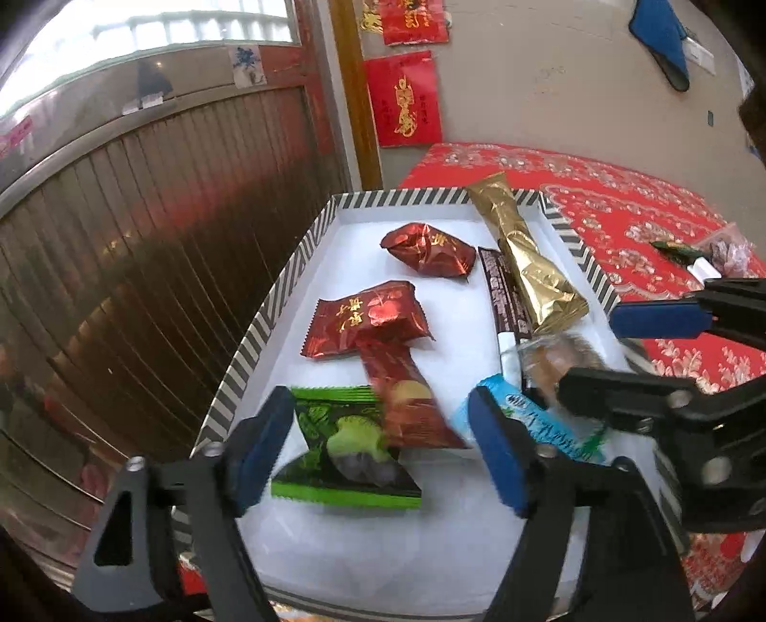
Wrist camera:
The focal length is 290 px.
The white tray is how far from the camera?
roughly 9.0cm
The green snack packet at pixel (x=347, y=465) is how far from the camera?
roughly 10.4cm
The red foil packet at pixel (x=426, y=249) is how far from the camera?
roughly 21.9cm
